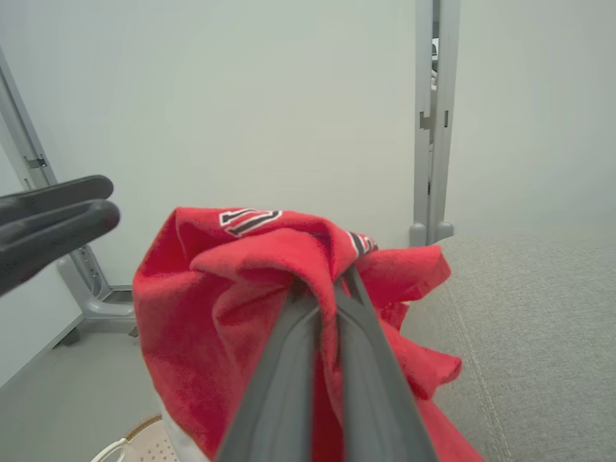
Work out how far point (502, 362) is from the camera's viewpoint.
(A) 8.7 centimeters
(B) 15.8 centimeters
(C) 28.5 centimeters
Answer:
C
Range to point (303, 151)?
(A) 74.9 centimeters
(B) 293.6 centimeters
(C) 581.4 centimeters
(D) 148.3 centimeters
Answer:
A
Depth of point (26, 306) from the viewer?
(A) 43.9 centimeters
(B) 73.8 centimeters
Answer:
B
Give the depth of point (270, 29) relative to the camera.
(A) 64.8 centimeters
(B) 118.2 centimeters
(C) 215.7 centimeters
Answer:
A
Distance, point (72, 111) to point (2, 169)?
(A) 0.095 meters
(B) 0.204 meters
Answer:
B
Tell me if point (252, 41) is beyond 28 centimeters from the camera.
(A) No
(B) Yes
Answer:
B
